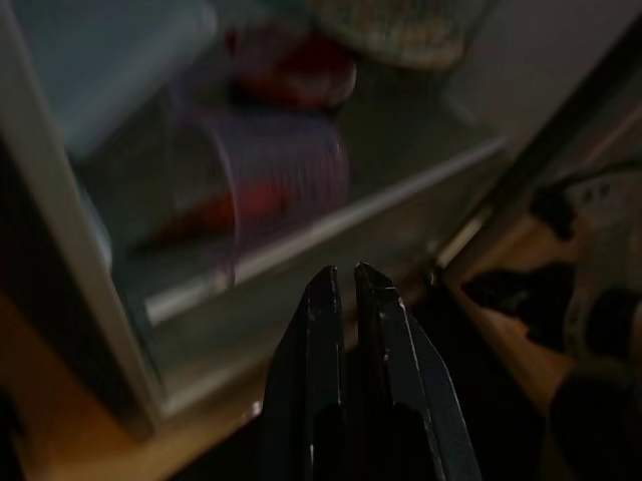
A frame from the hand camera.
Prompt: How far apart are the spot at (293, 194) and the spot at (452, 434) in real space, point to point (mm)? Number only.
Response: 209

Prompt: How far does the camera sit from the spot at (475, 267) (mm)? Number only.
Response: 571

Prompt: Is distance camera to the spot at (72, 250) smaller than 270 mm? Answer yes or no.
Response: Yes.

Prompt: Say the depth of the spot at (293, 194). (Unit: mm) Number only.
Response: 261

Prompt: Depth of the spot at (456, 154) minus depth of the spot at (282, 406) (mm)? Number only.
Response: 369

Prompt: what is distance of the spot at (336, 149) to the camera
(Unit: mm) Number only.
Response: 275

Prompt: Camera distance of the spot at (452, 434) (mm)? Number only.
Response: 64

